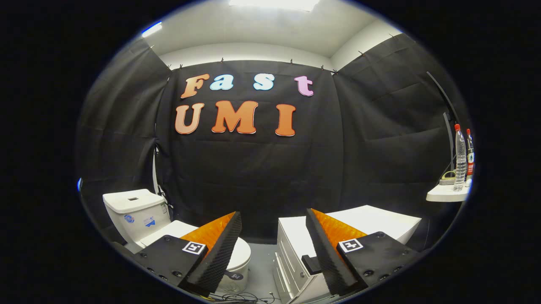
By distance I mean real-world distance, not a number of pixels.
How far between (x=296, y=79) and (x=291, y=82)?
68mm

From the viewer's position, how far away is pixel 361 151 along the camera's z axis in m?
1.02

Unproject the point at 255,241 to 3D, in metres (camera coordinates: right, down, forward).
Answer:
(-0.201, 0.991, 1.174)

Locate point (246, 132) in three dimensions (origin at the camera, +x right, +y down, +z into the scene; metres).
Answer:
(-0.245, -0.242, 1.144)

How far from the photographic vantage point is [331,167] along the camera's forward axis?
1.19m

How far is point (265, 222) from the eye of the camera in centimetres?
118.3

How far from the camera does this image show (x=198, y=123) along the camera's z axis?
1124mm

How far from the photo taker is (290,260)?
0.31m

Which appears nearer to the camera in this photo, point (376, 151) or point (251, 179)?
point (376, 151)

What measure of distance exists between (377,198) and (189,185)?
1.70 meters

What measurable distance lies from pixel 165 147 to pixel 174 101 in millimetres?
589

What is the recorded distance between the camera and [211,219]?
117.6cm

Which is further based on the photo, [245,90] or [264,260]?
[245,90]

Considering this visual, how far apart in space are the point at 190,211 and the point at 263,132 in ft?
3.99

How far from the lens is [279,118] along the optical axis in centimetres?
115.8

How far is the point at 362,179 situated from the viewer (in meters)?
1.02

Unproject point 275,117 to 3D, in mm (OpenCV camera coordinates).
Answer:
(7, -398, 1156)

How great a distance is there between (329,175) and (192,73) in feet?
6.54

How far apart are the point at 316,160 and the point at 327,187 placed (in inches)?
12.36

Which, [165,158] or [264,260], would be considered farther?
[165,158]

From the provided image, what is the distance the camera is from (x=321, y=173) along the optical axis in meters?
1.19
